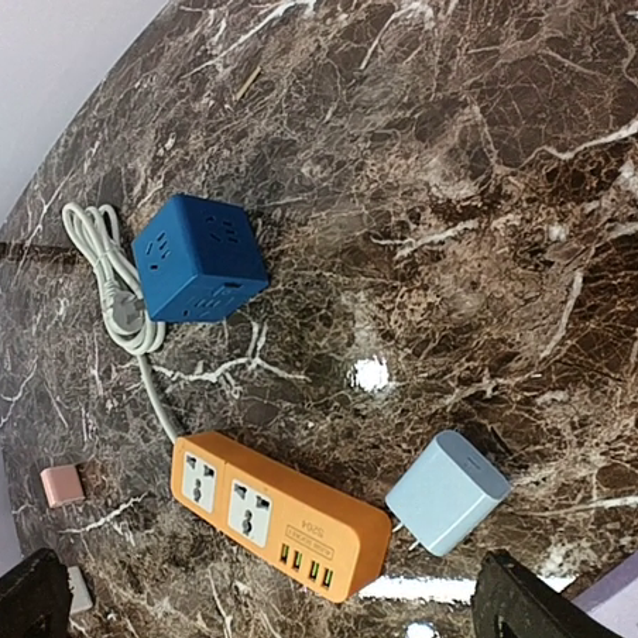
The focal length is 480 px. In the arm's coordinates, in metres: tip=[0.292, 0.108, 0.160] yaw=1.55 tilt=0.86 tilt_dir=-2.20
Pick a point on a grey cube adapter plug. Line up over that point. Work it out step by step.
Grey cube adapter plug: at (452, 487)
Where the gripper would land: (500, 450)
Gap right in the picture ≈ -0.013 m
Gap up in the picture ≈ -0.013 m
Picture right, in the arm's axes = (cos(yaw), sin(yaw)) = (cos(1.55), sin(1.55)) = (0.021, 1.000)
Picture up, in the arm's axes = (-sin(yaw), cos(yaw)) = (-1.000, 0.021)
Move = gap right * picture right + gap up * picture up = -0.013 * (0.021, 1.000) + (-0.013) * (-1.000, 0.021) = (0.013, -0.013) m
Goal = tip + move = (0.292, 0.108) + (0.013, -0.013) = (0.305, 0.095) m
Distance to move = sqrt(0.013^2 + (-0.013)^2) = 0.018 m
Lined up before the move (within 0.02 m)? 0.018 < 0.02, so yes
